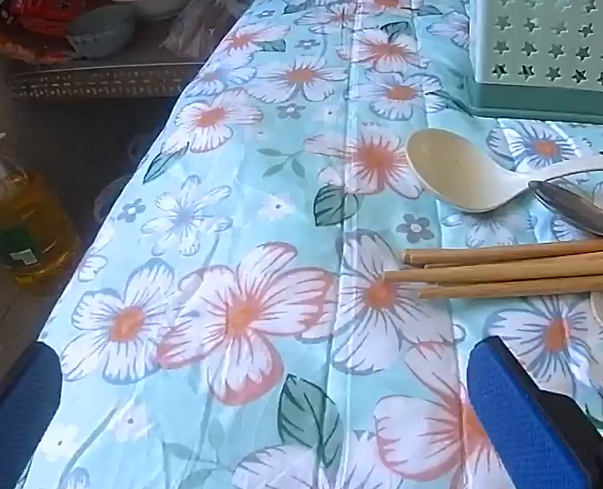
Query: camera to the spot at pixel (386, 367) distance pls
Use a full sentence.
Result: The scene depth at the spot at pixel (386, 367) is 18.8 cm.
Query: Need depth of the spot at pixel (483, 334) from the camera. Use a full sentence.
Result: Seen from the camera, the spot at pixel (483, 334) lies at a depth of 19.9 cm.
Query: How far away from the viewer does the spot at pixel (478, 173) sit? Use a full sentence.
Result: The distance from the camera to the spot at pixel (478, 173) is 26.1 cm.
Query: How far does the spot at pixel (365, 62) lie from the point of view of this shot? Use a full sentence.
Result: The z-distance from the camera to the spot at pixel (365, 62) is 34.8 cm.
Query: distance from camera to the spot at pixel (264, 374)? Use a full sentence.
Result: The scene depth at the spot at pixel (264, 374) is 19.1 cm.
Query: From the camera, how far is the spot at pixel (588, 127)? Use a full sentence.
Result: The z-distance from the camera to the spot at pixel (588, 127) is 29.0 cm.
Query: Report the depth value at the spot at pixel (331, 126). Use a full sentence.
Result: From the look of it, the spot at pixel (331, 126) is 30.1 cm from the camera.
